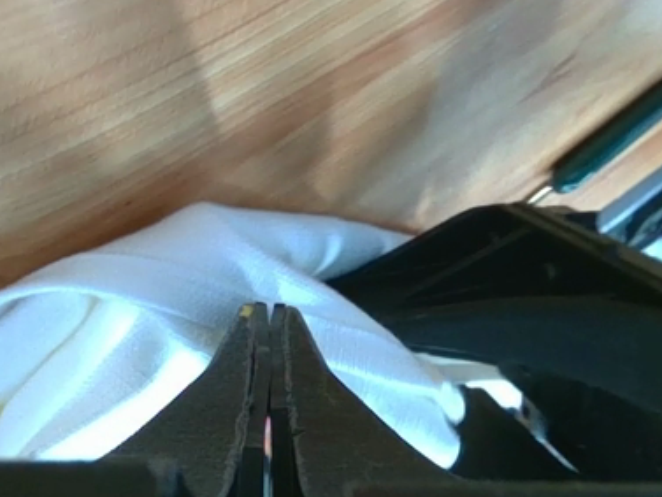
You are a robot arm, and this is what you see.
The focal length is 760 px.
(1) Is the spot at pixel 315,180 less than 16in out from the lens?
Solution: Yes.
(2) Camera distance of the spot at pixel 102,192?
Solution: Roughly 5.9in.
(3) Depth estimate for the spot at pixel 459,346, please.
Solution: Roughly 7.9in.
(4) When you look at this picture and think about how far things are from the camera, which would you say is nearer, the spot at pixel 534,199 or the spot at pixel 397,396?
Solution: The spot at pixel 397,396.
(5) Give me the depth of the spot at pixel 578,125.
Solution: Roughly 12.2in.
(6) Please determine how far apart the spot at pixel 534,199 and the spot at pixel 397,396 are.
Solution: Roughly 8.4in.
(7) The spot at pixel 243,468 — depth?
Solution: Roughly 3.0in.
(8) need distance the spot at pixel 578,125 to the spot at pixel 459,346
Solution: Roughly 5.8in.
